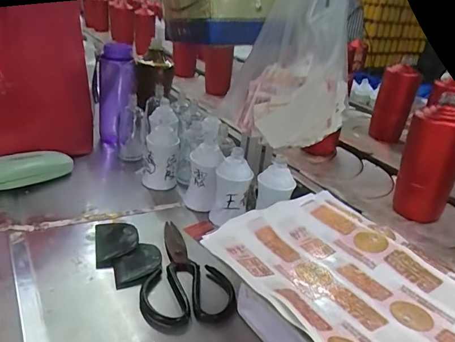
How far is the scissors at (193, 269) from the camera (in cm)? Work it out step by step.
Edge pixels: (169, 220), (169, 328)
Physical size across the line of sight ≈ 13.6 cm
Apparent size = 328 − 220 = 108 px
Focal length ≈ 400 px
Depth = focal length × physical size / apparent size = 400 × 13.6 / 108 = 50.4 cm
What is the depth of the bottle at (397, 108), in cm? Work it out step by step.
Edge pixels: (406, 64), (379, 141)
Physical size across the line of sight ≈ 19.5 cm
Apparent size = √((406 − 379)² + (141 − 64)²) = 82 px
Depth = focal length × physical size / apparent size = 400 × 19.5 / 82 = 95.1 cm
